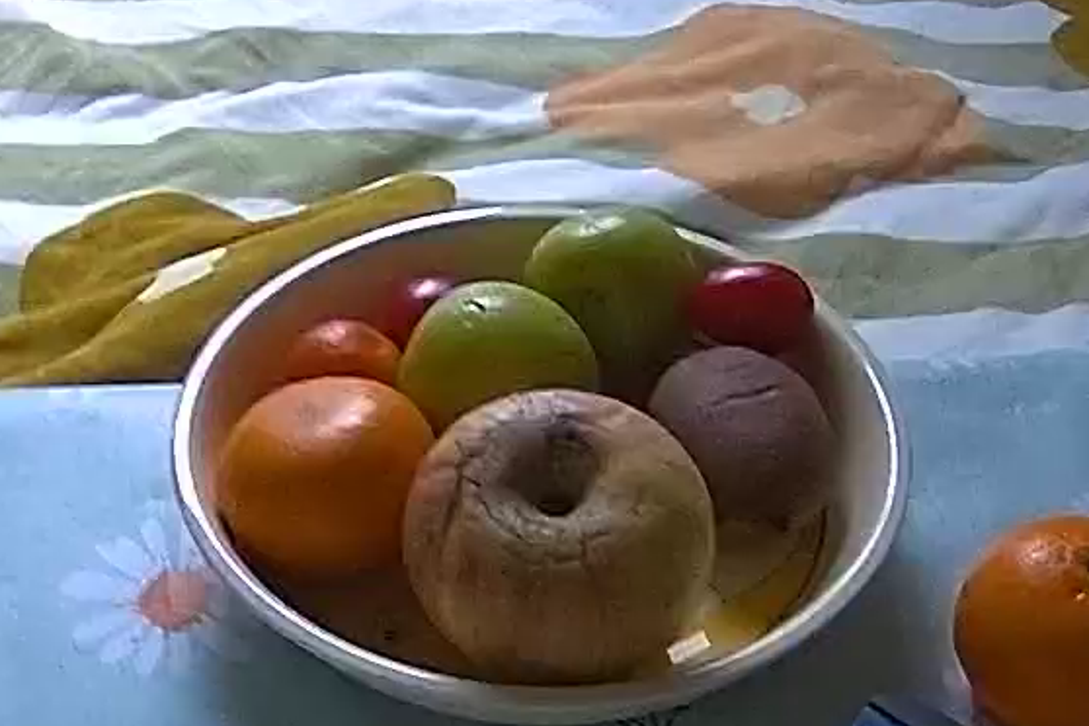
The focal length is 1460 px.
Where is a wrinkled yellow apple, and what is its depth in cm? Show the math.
Location: (555, 531)
Edges: (403, 538), (715, 538)
Size in the image = 715 - 403 = 312 px
Physical size ~ 7.2 cm
Distance = focal length * physical size / size in the image = 1460 * 7.2 / 312 = 33.7 cm
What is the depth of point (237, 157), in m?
0.917
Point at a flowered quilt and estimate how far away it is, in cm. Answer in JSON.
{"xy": [32, 51], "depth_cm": 102.8}
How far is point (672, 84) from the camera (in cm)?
96.1
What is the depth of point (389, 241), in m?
0.458
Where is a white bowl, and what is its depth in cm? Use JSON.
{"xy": [873, 537], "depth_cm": 35.1}
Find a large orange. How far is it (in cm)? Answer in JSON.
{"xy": [1068, 627], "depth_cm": 31.7}
